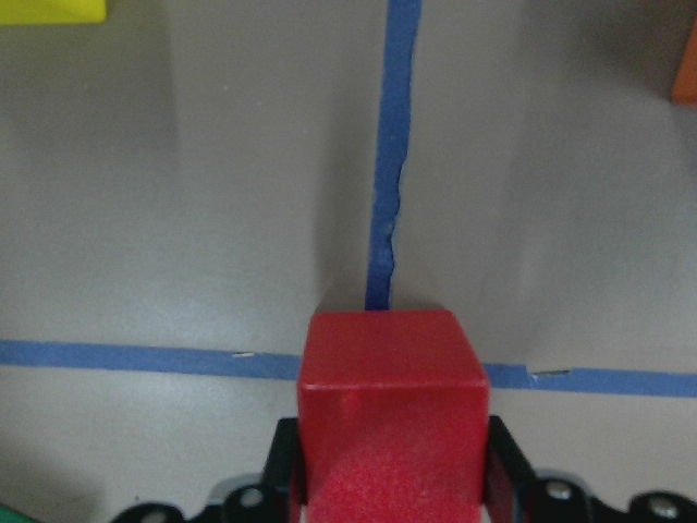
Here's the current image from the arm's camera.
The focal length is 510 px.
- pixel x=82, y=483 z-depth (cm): 20
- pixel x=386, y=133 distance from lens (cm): 16
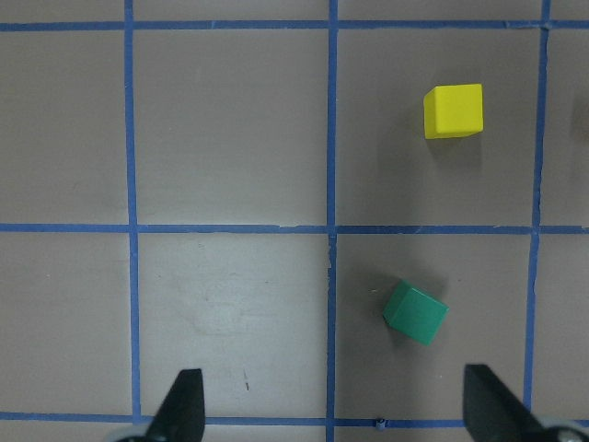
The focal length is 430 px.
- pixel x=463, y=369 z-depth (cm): 52
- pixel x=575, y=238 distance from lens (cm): 51
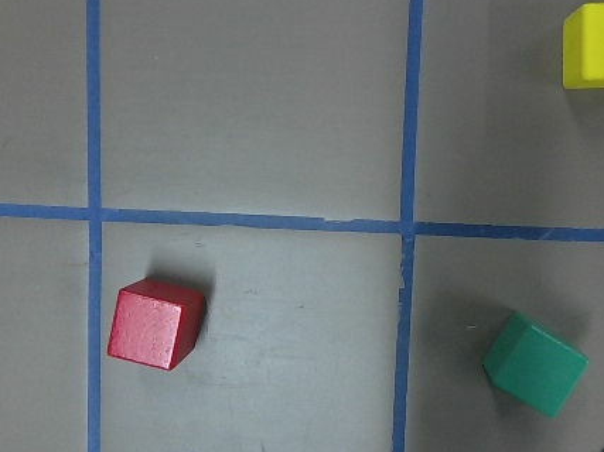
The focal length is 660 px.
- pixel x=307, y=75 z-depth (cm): 49
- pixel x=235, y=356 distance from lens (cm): 51
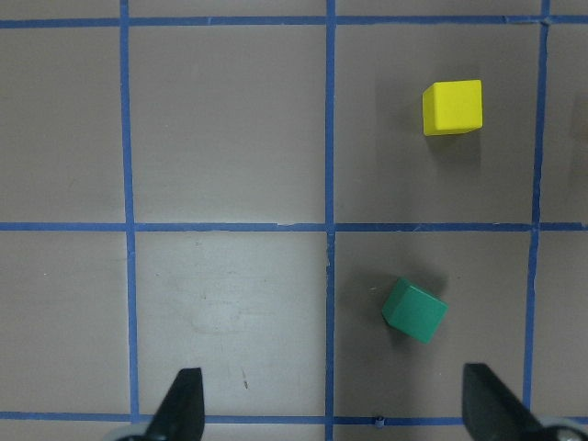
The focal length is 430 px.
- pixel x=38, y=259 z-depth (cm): 52
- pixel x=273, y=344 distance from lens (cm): 52
